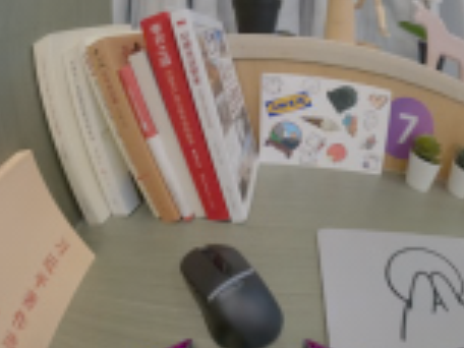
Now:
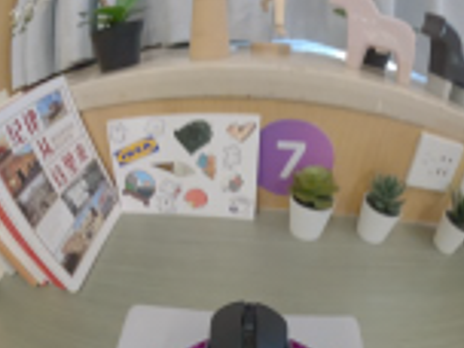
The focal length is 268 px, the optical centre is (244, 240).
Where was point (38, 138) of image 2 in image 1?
[218, 60]
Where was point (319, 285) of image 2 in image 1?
[443, 219]
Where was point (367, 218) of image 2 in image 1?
[457, 177]
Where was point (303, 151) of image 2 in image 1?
[416, 123]
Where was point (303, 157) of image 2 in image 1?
[415, 127]
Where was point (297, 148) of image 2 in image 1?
[412, 120]
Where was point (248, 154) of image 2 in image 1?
[382, 119]
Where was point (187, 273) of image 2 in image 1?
[351, 206]
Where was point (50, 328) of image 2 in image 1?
hidden
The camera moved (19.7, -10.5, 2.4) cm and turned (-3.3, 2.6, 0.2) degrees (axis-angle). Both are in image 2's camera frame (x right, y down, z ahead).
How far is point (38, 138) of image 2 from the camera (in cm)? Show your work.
In image 1: (218, 60)
Lens distortion: too large to triangulate
Estimated depth ≈ 22.0 cm
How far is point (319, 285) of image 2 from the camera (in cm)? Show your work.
In image 1: (443, 219)
Lens distortion: too large to triangulate
Estimated depth ≈ 30.7 cm
